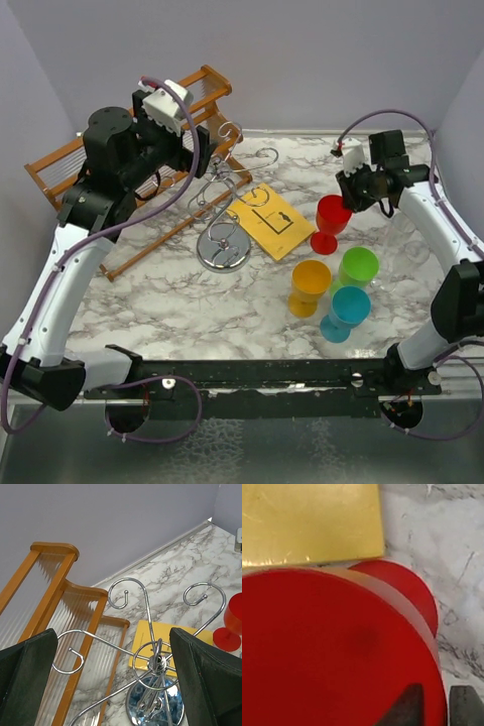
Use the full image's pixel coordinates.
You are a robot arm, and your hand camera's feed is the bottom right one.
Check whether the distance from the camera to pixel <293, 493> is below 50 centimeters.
Yep

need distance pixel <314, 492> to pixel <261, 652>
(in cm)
approx 15.9 centimeters

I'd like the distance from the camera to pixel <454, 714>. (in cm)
10.9 centimeters, roughly.

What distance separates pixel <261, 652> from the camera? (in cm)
13.8 centimeters.

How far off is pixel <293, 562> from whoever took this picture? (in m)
Close to 0.286 meters.

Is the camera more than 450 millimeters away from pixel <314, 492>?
Nope

